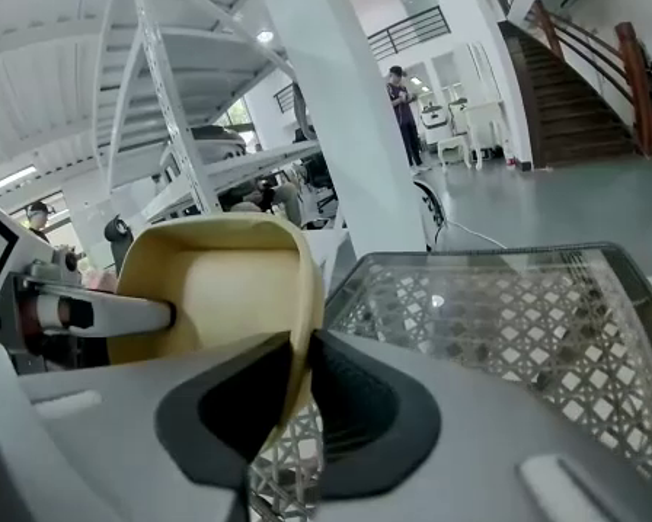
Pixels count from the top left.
<question>Which is nearer in depth, point 322,163 or point 459,290?</question>
<answer>Looks like point 459,290.</answer>
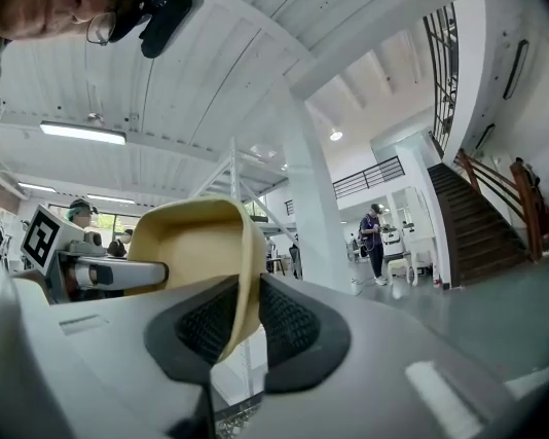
<question>Which is nearer in depth, point 193,141 or point 203,270?</question>
<answer>Looks like point 203,270.</answer>
